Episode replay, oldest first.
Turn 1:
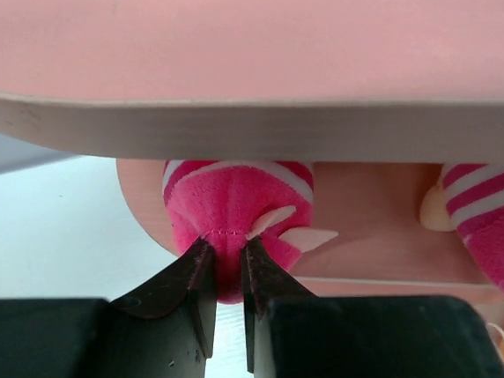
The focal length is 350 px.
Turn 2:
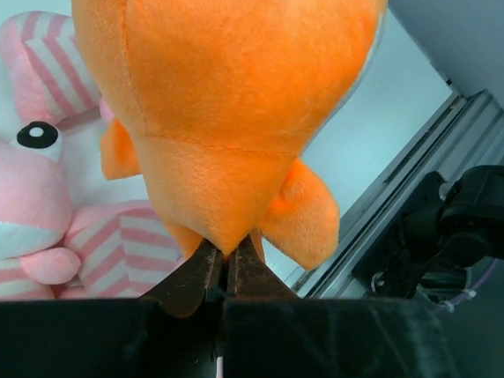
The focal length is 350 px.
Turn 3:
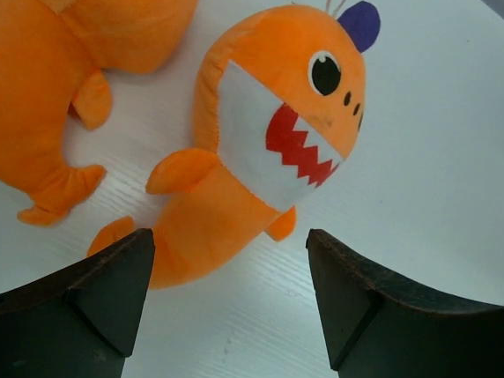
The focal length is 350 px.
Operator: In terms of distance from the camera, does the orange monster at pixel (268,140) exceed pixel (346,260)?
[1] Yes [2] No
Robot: 1
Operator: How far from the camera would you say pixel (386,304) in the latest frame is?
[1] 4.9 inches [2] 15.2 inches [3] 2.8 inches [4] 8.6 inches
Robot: 3
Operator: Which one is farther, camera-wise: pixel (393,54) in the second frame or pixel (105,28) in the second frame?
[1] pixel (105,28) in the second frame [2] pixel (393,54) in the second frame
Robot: 2
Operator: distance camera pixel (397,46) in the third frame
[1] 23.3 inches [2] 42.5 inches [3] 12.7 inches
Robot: 3
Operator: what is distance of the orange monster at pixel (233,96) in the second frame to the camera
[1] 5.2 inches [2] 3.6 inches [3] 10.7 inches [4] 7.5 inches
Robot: 2
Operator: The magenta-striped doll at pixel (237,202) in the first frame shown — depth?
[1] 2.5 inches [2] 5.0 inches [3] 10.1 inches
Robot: 2
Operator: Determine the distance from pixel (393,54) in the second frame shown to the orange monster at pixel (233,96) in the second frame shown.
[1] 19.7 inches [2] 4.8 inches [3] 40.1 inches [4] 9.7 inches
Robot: 1
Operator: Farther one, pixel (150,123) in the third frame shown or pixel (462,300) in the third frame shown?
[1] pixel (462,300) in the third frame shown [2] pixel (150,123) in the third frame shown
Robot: 2
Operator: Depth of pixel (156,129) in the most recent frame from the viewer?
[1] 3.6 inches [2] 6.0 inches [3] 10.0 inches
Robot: 3
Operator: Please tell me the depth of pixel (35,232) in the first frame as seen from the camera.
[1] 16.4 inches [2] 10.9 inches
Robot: 1
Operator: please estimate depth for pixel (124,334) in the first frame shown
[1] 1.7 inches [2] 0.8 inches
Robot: 1
